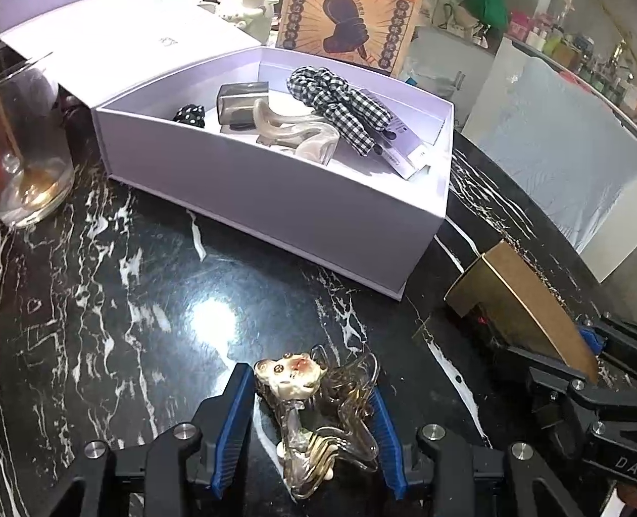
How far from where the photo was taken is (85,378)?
0.103 meters

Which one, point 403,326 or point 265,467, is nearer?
point 265,467

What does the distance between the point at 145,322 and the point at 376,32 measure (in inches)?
14.48

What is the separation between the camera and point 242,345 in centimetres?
13.1

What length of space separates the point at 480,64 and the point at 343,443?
7.749ft

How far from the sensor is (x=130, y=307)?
0.429 feet

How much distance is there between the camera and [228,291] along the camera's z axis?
0.486 ft

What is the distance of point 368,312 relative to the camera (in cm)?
15.5

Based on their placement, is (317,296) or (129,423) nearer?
(129,423)

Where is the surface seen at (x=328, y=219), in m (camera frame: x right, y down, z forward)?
(0.005, -0.018, 0.147)

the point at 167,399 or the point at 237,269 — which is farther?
the point at 237,269

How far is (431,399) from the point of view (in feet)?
0.426

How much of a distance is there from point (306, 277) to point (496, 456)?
0.122 m

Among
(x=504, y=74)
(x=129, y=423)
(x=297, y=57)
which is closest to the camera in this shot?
(x=129, y=423)

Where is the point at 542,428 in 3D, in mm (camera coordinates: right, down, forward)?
(130, 92, 122)

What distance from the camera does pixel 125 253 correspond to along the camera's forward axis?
15.0 cm

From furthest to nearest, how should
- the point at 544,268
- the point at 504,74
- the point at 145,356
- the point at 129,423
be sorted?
the point at 504,74, the point at 544,268, the point at 145,356, the point at 129,423

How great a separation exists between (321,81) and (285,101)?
108 mm

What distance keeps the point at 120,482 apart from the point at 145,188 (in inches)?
7.12

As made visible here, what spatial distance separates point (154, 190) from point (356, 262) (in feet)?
0.458

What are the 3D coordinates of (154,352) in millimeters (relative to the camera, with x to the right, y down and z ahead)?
(-73, 41, 120)

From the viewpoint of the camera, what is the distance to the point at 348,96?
0.209 metres

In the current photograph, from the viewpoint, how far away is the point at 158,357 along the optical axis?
0.389ft
